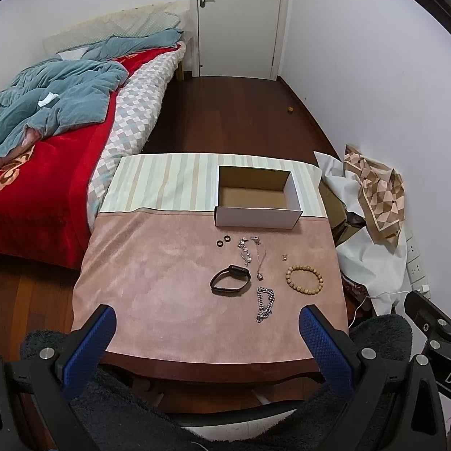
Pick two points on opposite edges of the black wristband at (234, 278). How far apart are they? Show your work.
Real span ≈ 8.0 cm
Opposite edges: (210, 281), (250, 277)
Span in pixels = √((250 - 210)² + (281 - 277)²) = 40 px
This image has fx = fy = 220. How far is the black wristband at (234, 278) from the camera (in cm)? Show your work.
Distance from the camera = focal length × real span / span in pixels = 220 × 8.0 / 40 = 44.0 cm
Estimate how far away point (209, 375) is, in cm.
34.2
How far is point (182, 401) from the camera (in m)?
0.651
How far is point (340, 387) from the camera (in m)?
0.061
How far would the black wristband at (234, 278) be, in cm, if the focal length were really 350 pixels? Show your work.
Distance from the camera = focal length × real span / span in pixels = 350 × 8.0 / 40 = 70.0 cm
